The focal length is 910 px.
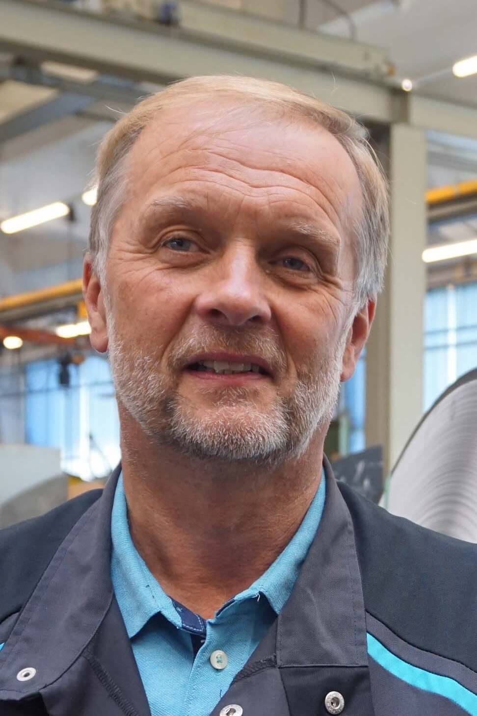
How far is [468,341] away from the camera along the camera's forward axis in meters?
17.2

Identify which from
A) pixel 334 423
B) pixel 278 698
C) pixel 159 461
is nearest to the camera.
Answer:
pixel 278 698

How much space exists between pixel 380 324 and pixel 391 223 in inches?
21.1

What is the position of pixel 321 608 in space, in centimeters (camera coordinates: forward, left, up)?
(128, -12, -35)

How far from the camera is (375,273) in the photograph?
1676 mm

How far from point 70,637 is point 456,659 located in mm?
533

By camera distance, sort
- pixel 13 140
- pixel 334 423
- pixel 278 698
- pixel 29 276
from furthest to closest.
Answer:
pixel 29 276 > pixel 13 140 > pixel 334 423 > pixel 278 698

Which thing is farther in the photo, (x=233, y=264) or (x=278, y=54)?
(x=278, y=54)

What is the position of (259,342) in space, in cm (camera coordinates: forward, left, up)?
(131, -3, 2)

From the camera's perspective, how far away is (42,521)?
4.95 feet

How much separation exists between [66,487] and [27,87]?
3678 mm

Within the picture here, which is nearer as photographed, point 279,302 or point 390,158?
point 279,302

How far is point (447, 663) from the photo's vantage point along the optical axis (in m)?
1.24

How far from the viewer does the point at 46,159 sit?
26.7 ft

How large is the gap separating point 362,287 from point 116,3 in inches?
111

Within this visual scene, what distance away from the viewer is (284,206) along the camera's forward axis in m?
1.39

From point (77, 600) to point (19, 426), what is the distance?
672cm

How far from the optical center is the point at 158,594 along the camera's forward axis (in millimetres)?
1339

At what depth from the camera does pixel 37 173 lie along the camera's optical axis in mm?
8414

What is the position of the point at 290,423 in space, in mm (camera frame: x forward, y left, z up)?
(1343, -77, -98)

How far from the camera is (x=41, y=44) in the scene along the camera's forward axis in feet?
12.3

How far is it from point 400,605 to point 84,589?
456 mm

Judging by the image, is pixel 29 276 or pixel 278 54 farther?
pixel 29 276
